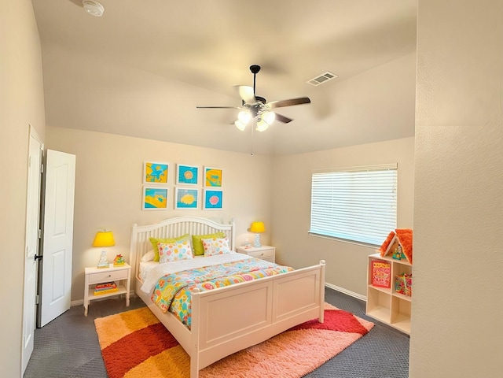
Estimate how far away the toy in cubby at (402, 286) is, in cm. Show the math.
Edge pixels: (403, 273), (403, 294)
True size ≈ 24.8 cm
Size in the image = 294 - 273 = 21 px
Focal length ≈ 260 px
Distance from the camera = focal length × true size / size in the image = 260 × 24.8 / 21 = 307.0 cm
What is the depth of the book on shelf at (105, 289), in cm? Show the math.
Edge pixels: (93, 291), (117, 287)
True size ≈ 33.8 cm
Size in the image = √((117 - 93)² + (291 - 287)²) = 24 px
Distance from the camera = focal length × true size / size in the image = 260 × 33.8 / 24 = 366.2 cm
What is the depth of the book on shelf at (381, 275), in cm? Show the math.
Edge pixels: (381, 260), (381, 287)
True size ≈ 33.6 cm
Size in the image = 287 - 260 = 27 px
Distance from the camera = focal length × true size / size in the image = 260 × 33.6 / 27 = 323.6 cm
